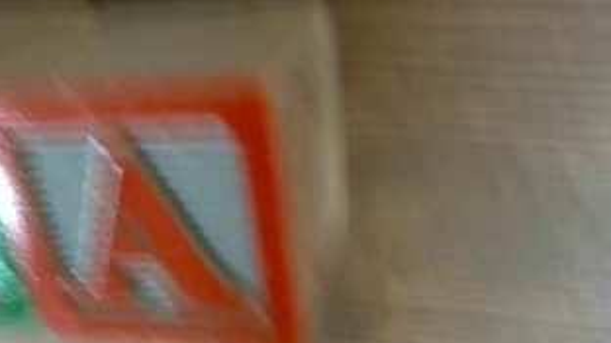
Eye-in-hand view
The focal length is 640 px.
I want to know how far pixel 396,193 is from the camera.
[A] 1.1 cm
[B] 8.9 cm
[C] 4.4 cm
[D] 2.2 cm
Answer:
B
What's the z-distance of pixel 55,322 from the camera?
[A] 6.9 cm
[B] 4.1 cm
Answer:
A
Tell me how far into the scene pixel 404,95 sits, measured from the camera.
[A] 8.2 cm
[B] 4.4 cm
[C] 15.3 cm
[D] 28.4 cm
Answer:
A
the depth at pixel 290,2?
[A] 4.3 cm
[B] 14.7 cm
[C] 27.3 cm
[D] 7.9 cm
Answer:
D
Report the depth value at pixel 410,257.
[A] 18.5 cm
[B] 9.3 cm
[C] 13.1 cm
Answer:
B
